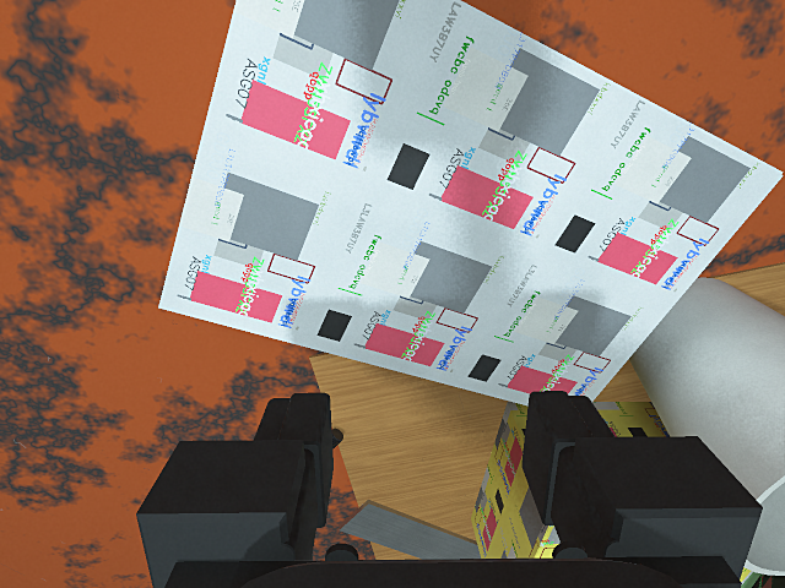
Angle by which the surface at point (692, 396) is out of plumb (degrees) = 7
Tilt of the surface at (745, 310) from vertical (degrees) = 7
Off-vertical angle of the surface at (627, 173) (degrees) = 90
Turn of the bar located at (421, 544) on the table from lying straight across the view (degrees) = 38
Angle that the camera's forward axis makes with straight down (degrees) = 34
